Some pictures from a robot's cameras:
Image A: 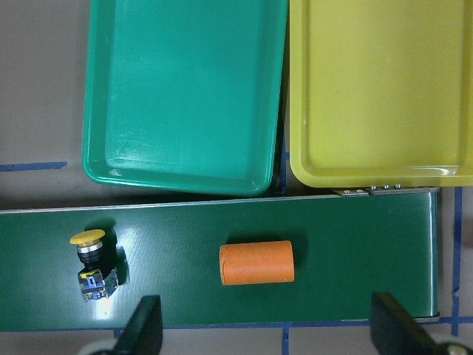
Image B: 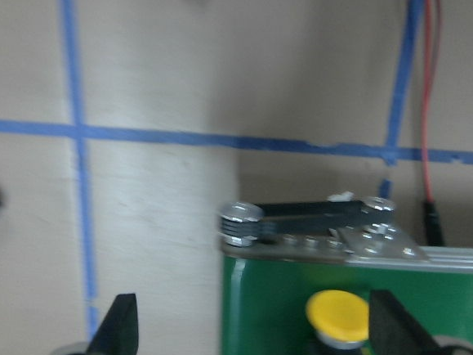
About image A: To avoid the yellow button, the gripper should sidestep right.
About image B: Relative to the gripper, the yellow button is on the right.
